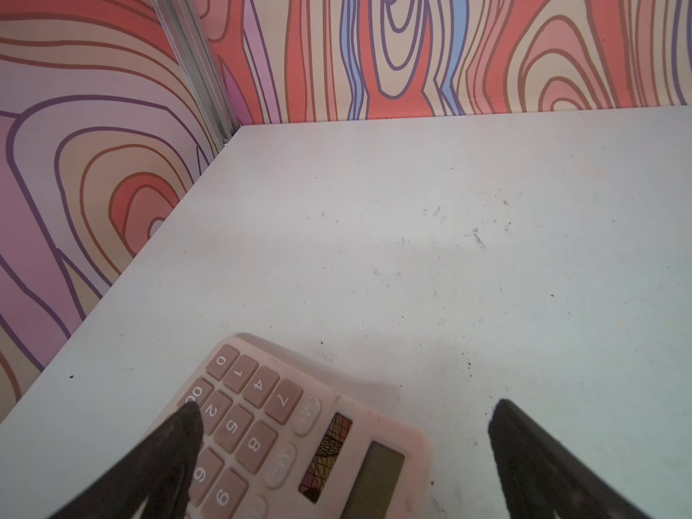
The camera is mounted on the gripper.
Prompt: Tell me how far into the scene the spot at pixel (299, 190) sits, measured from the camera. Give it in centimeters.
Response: 31.1

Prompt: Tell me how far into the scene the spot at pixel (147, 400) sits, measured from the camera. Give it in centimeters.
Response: 18.5

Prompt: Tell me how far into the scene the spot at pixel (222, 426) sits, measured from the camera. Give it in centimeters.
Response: 15.1

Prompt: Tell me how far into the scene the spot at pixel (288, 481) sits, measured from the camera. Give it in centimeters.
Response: 12.8

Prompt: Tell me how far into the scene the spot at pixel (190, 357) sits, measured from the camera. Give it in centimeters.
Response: 20.1

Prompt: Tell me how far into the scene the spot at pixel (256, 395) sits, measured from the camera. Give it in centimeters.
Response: 15.8

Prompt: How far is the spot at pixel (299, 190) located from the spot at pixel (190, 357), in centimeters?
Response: 18.2

